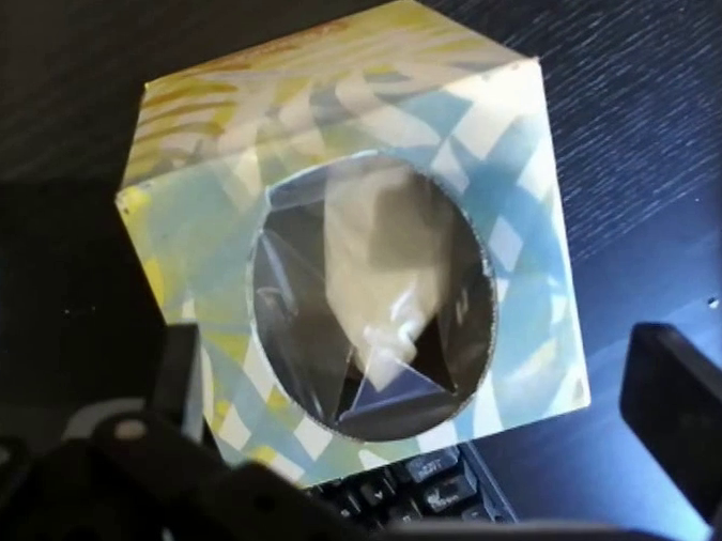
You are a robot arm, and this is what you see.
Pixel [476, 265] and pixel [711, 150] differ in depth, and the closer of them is pixel [476, 265].
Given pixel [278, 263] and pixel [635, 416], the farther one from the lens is pixel [278, 263].
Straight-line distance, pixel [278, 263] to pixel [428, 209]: 4.3 cm.
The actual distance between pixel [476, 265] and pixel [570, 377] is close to 5.0 cm.
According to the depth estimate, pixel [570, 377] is 24.3 cm from the camera.
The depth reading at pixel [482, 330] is 23.0 cm.
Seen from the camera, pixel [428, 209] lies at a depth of 21.7 cm.
